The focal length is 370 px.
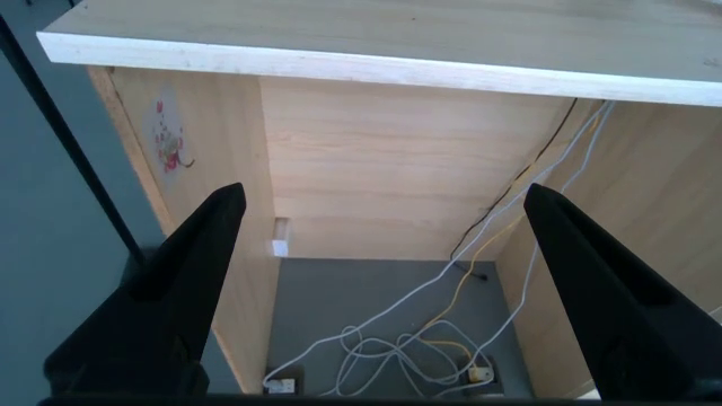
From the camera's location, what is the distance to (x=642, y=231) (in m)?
0.76

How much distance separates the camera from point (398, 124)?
887 mm

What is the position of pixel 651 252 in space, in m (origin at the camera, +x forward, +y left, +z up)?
(0.741, -0.562, -0.080)

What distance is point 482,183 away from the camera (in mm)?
1043

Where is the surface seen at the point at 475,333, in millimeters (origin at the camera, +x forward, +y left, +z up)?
(1167, -347, -377)

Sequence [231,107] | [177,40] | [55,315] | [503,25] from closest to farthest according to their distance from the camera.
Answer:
[177,40], [503,25], [231,107], [55,315]

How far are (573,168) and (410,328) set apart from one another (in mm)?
636

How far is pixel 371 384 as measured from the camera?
1.06 meters

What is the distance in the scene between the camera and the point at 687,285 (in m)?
0.67

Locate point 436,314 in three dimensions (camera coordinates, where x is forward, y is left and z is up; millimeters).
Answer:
(1191, -230, -325)

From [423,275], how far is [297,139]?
0.64 meters

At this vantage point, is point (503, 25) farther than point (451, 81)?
Yes

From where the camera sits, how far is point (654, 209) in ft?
2.41

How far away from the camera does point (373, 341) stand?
1126mm

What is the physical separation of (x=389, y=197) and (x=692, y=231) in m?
0.65

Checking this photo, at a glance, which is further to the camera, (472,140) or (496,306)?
(496,306)

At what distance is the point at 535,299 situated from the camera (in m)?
1.10

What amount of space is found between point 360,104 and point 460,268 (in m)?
0.71

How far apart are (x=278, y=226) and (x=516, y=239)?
2.409 feet

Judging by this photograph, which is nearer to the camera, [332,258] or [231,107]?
[231,107]

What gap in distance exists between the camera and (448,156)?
0.97m

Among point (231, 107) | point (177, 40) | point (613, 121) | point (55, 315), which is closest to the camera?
point (177, 40)

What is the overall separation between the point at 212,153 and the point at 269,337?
2.484 ft
